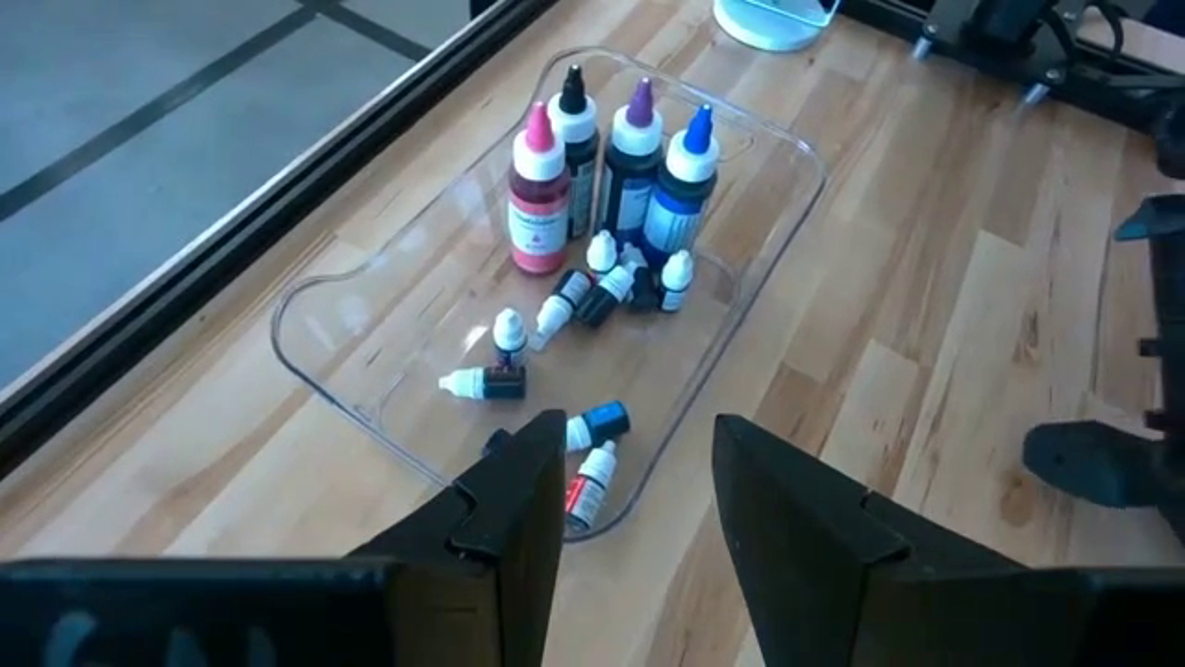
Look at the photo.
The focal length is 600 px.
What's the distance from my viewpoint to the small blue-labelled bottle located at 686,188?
About 33.5 centimeters.

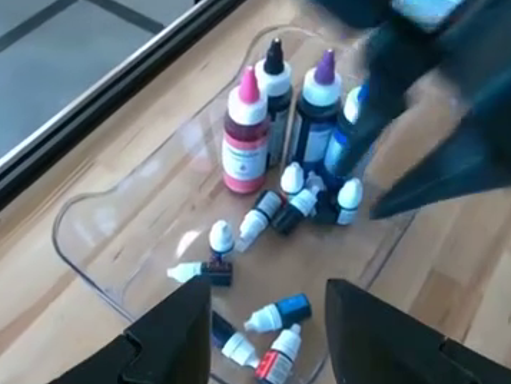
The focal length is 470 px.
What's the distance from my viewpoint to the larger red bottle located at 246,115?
About 33.0 centimeters.

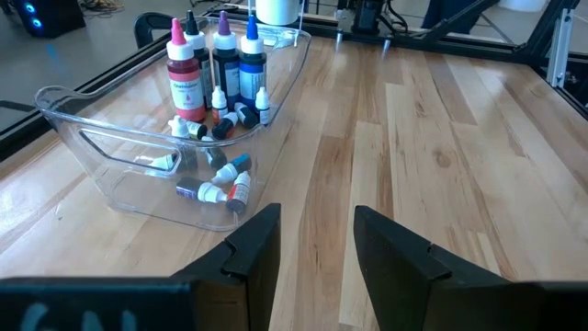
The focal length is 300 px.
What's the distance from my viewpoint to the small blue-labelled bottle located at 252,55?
About 35.6 centimeters.

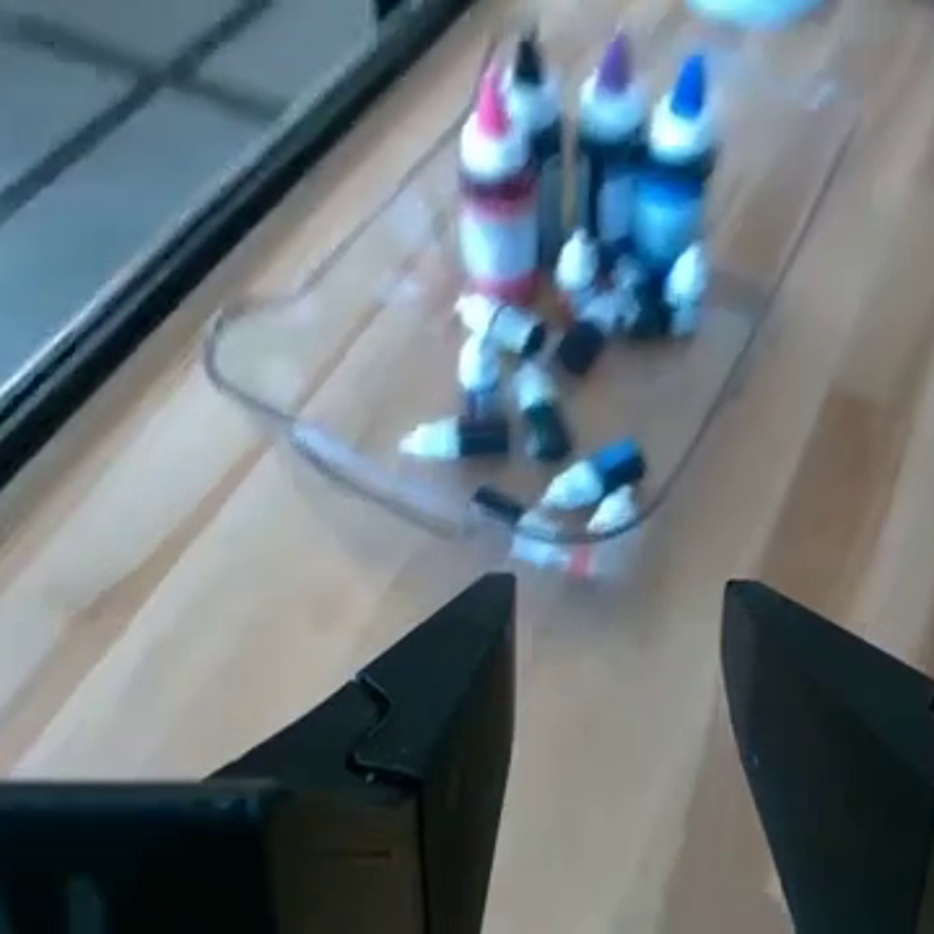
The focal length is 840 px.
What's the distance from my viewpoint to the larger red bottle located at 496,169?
About 36.3 centimeters.

